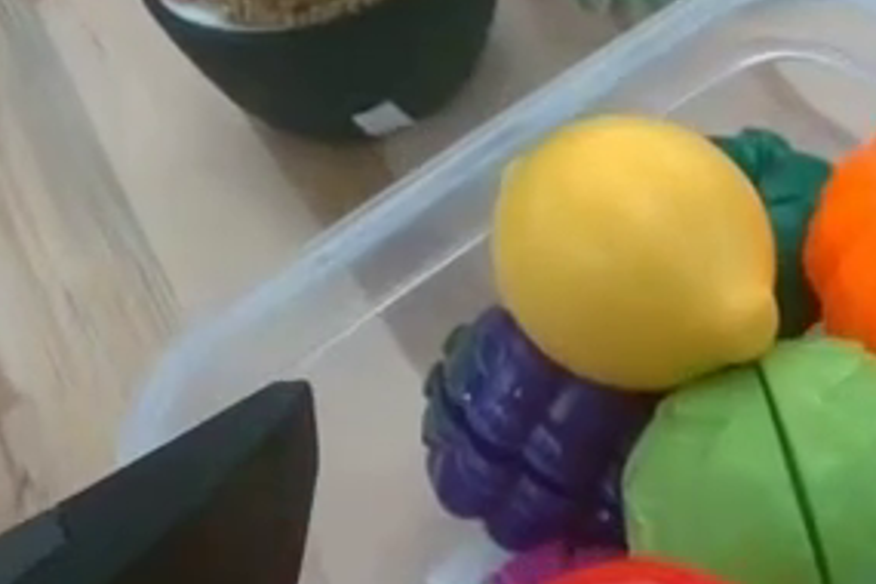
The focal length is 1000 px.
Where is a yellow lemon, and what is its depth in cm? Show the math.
Location: (631, 225)
Edge pixels: (493, 253), (773, 253)
Size in pixels = 773 − 493 = 280 px
Physical size ≈ 4.5 cm
Depth = focal length × physical size / size in pixels = 1000 × 4.5 / 280 = 16.1 cm
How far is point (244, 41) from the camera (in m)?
0.250
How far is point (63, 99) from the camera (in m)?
0.344
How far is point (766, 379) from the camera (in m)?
0.145
